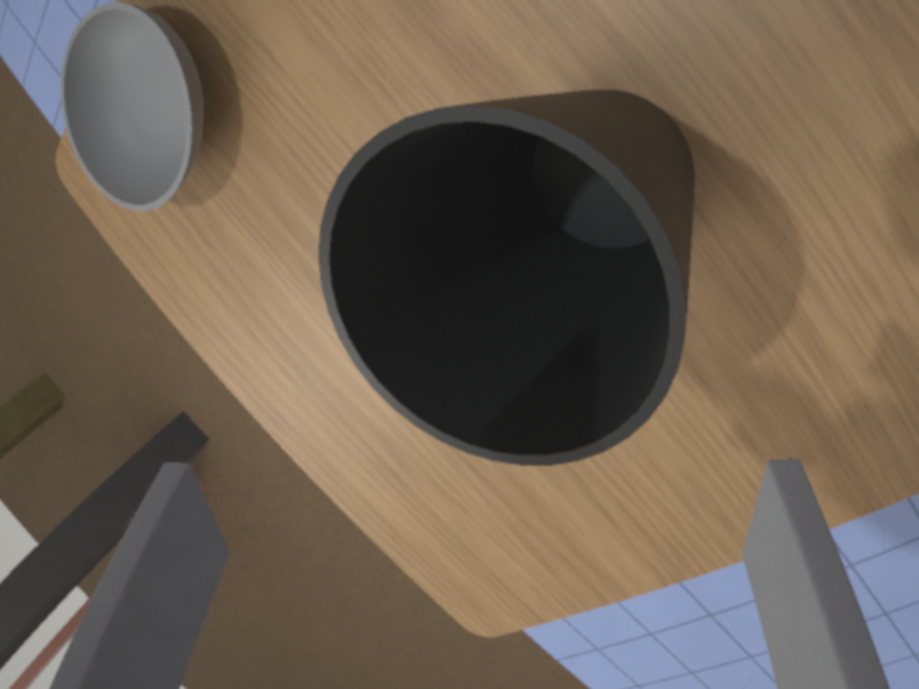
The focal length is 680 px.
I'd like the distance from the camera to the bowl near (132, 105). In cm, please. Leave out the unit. 25.9
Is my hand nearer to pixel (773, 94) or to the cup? cup
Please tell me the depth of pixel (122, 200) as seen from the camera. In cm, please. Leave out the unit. 26.4
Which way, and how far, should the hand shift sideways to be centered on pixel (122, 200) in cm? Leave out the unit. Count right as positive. -18.3
